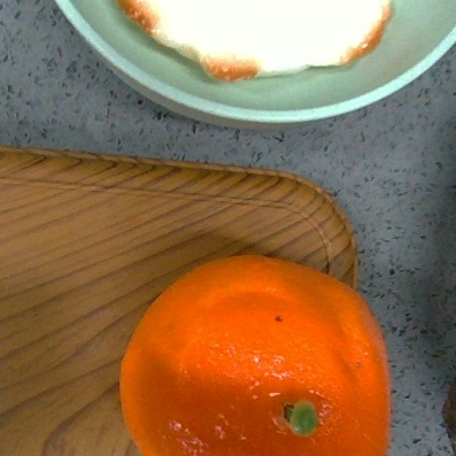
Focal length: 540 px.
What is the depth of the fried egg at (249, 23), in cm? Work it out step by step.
Real size: about 8.3 cm
Edges: (137, 23), (385, 23)
Size in pixels = 385 - 137 = 248 px
Depth = focal length * real size / size in pixels = 540 * 8.3 / 248 = 18.1 cm
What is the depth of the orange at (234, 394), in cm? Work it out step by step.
Real size: about 6.7 cm
Edges: (121, 394), (389, 394)
Size in pixels = 389 - 121 = 268 px
Depth = focal length * real size / size in pixels = 540 * 6.7 / 268 = 13.5 cm
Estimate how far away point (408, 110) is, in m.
0.20
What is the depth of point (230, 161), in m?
0.20
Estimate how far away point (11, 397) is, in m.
0.18
